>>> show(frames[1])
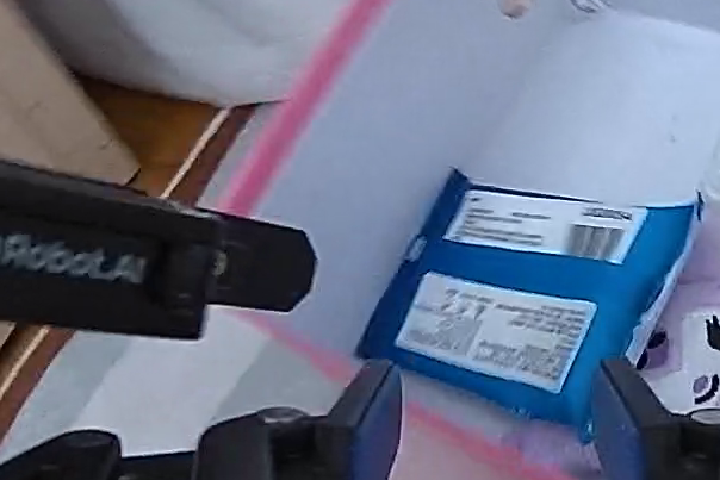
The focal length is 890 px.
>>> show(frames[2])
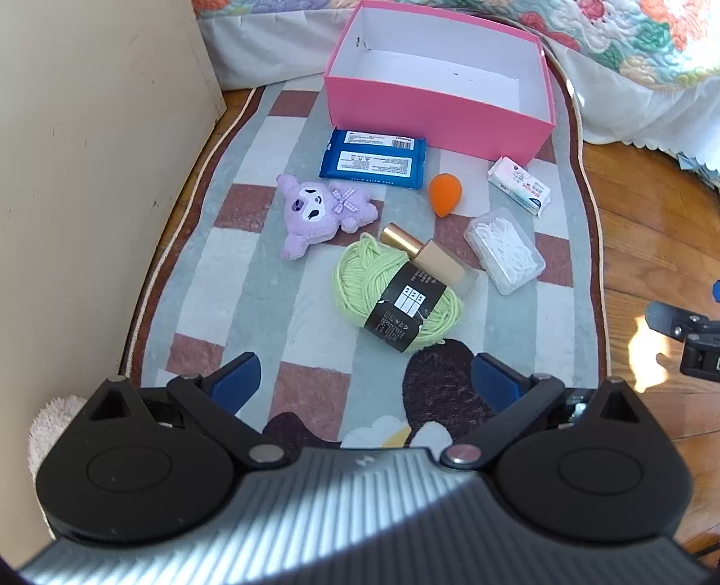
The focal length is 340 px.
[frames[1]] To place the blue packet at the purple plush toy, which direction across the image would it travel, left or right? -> Right
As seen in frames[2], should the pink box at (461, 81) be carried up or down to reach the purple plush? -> Down
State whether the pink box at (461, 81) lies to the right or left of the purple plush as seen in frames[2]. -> Right
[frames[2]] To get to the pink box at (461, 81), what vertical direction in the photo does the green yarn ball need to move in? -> Up
